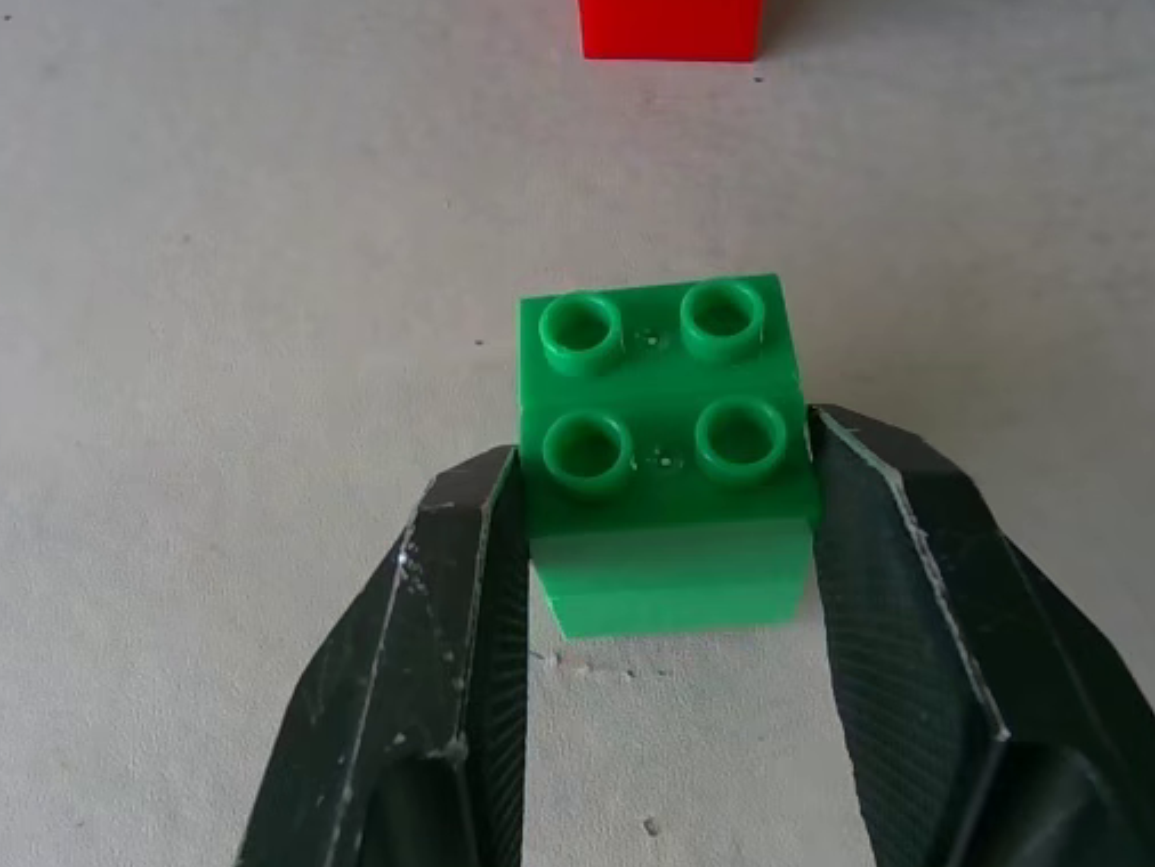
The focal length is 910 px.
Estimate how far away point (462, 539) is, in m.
0.08
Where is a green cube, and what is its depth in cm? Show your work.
Location: (663, 414)
Endpoints: (652, 287), (684, 628)
Apparent size = √((684 − 652)² + (628 − 287)²) = 342 px
Physical size ≈ 4.2 cm
Distance = focal length × physical size / apparent size = 910 × 4.2 / 342 = 11.2 cm
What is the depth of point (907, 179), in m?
0.15
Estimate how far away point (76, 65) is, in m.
0.17
